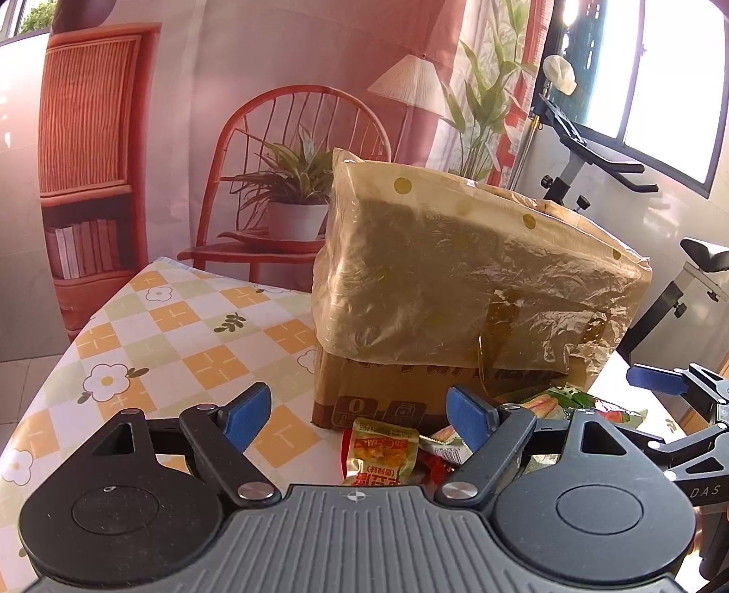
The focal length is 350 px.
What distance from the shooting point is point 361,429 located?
0.282m

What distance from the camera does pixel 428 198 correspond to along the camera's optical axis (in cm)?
20.3

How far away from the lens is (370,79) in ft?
2.026

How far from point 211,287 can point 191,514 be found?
46.8cm

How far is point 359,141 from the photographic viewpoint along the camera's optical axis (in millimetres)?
690

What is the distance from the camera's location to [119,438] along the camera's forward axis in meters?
0.073

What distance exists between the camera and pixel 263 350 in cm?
38.1

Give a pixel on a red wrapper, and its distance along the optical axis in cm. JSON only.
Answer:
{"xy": [433, 469], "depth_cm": 27.9}

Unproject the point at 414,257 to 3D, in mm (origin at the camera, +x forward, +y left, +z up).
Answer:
(219, -32, 25)

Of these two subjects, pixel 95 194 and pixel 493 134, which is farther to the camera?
pixel 493 134

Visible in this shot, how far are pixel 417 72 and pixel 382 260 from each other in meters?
0.661

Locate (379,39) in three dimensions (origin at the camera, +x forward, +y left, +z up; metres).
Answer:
(0.570, -0.034, 0.529)

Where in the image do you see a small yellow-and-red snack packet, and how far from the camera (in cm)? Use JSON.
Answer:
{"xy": [380, 452], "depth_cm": 26.6}

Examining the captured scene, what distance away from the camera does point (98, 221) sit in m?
0.462

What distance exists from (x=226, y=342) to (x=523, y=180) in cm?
160.1

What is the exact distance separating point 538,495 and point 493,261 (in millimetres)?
187

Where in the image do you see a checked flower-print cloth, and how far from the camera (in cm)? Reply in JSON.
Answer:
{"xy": [146, 327], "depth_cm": 35.9}

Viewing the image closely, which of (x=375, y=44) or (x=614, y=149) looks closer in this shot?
(x=375, y=44)

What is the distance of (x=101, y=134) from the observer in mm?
394

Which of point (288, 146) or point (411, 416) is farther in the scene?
point (288, 146)
